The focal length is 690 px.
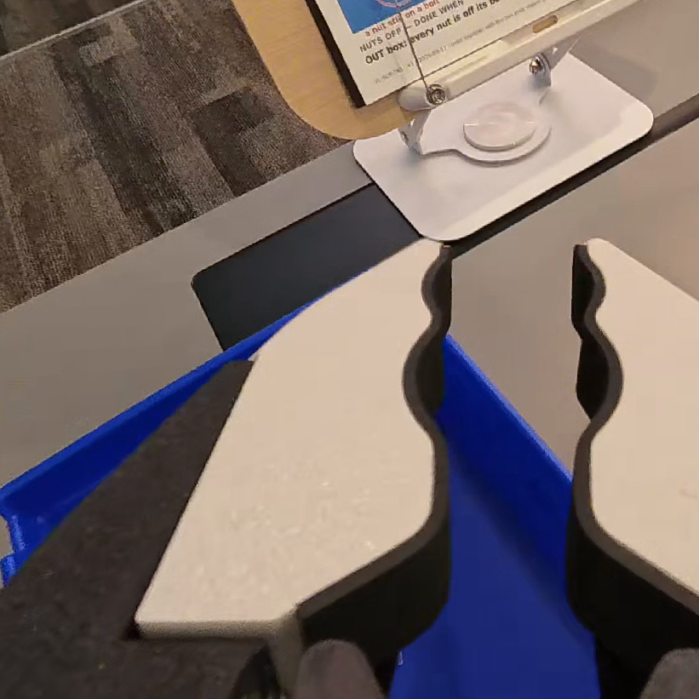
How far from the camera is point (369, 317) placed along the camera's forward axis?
0.345 ft

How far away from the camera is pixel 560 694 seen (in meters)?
0.33

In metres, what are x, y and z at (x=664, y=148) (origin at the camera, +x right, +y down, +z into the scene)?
(0.254, -0.162, 0.497)

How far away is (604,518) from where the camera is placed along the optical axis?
0.07 metres

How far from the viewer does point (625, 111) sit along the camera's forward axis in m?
0.53

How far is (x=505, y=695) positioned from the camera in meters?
0.34

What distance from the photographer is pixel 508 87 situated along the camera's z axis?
1.917 ft

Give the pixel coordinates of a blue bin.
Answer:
(497, 491)

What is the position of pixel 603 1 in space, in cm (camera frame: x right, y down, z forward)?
(16.1, -22.3, 39.4)

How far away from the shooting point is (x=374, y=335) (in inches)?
4.00

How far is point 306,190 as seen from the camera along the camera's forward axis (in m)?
0.59
